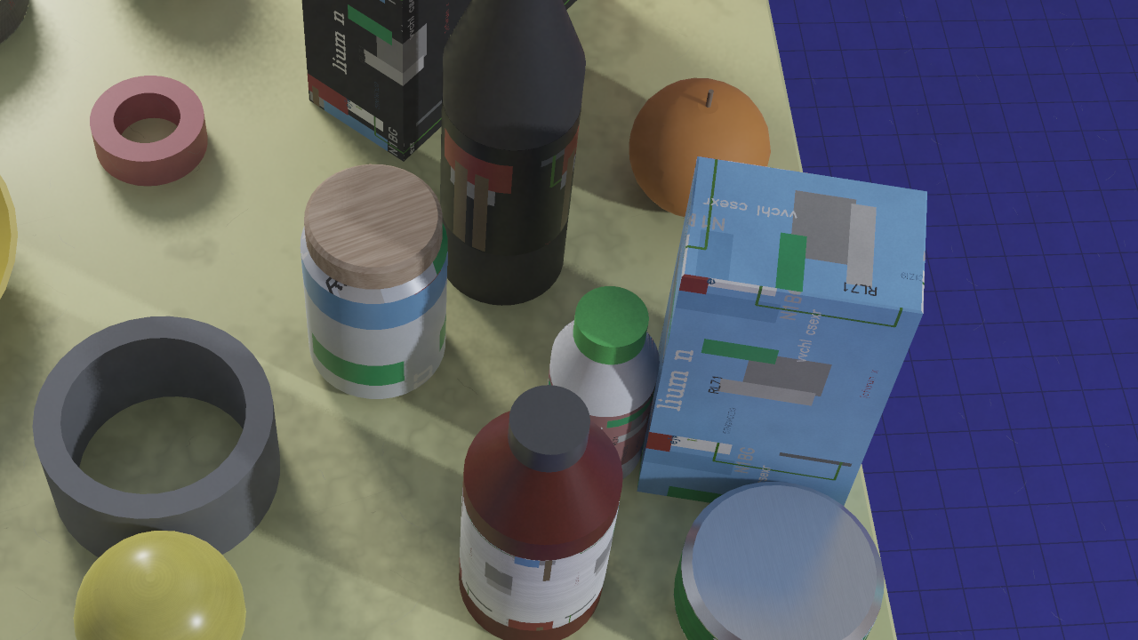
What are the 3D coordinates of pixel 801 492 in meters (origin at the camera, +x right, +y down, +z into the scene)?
(0.099, 0.073, 0.770)

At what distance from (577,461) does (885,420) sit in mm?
1070

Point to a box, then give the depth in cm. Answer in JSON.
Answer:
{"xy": [781, 330], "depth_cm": 68.6}

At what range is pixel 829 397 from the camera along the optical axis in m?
0.72

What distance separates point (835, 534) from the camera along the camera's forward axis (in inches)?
29.89

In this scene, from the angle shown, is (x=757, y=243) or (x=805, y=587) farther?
(x=805, y=587)

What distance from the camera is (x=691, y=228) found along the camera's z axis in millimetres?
679

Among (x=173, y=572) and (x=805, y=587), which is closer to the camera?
(x=173, y=572)

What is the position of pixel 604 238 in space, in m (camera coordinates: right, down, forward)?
(0.017, -0.040, 0.882)

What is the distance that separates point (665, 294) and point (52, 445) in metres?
0.29

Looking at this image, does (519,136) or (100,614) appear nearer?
(100,614)

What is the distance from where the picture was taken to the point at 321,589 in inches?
30.20

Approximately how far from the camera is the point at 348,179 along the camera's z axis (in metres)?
0.76

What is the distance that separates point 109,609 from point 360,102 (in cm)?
30.2

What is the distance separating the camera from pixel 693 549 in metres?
0.75

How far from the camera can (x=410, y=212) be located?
75.5 cm

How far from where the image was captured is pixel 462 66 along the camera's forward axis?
739 mm

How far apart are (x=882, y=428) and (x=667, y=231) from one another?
33.88 inches
